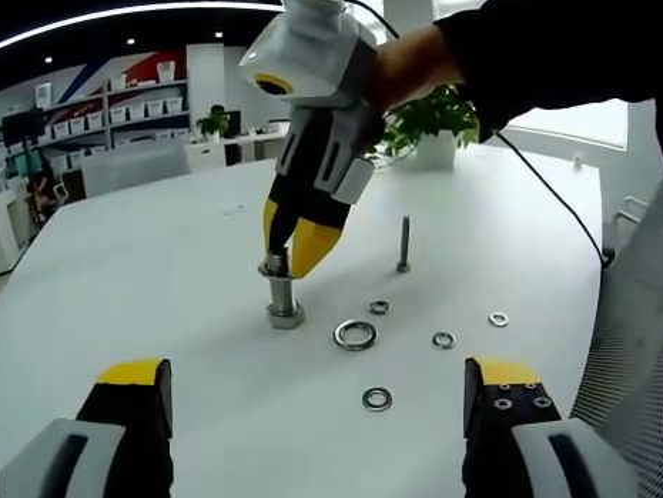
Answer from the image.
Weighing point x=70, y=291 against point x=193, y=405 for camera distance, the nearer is point x=193, y=405.
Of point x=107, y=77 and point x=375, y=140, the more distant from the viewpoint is point x=107, y=77.
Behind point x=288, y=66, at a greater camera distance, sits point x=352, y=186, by 43 mm.
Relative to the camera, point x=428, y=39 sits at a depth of 184 mm.
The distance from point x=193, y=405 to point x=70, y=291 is 272 mm.
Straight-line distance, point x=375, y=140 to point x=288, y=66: 77 mm.
